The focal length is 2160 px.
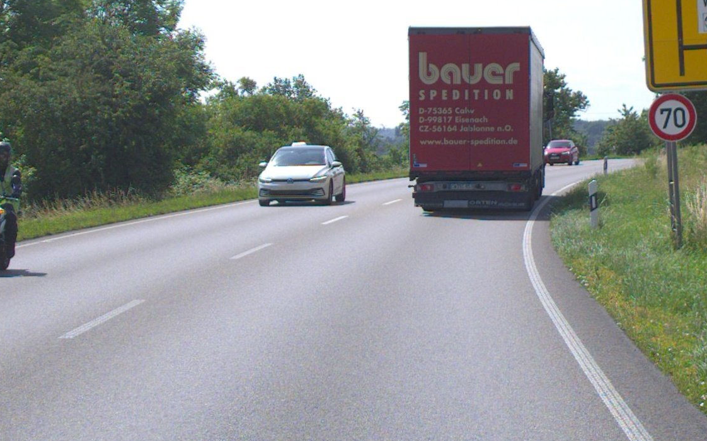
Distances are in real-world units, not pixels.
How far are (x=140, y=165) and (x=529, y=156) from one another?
18707mm

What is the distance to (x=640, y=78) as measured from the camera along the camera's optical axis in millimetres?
26364

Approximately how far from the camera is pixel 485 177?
50.9m

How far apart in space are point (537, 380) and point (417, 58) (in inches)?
1201

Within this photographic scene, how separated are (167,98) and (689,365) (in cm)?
4658

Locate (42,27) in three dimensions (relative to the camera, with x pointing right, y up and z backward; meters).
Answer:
(-9.86, 6.08, -68.58)

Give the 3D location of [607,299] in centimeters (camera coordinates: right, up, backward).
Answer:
(249, -77, -2112)

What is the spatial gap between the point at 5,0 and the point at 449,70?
26.2m

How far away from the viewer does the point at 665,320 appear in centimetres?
1772

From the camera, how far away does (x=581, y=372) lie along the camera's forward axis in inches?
568

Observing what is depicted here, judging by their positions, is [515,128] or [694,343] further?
[515,128]

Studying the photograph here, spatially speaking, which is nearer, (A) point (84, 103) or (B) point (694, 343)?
(B) point (694, 343)

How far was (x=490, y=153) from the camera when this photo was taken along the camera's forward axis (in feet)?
145

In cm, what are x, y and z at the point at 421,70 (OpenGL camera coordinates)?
(139, 304, -4382)

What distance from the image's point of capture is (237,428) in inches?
455

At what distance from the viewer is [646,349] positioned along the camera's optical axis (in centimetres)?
1609

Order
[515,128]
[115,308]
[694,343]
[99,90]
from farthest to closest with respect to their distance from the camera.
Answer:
[99,90] > [515,128] > [115,308] > [694,343]

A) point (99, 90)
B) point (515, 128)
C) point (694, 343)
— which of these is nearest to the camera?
point (694, 343)

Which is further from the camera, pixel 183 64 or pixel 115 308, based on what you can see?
pixel 183 64

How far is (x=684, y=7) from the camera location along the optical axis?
2629cm

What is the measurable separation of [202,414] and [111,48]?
49263 millimetres

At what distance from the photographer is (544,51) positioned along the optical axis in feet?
143

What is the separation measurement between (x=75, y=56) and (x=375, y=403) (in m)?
55.4
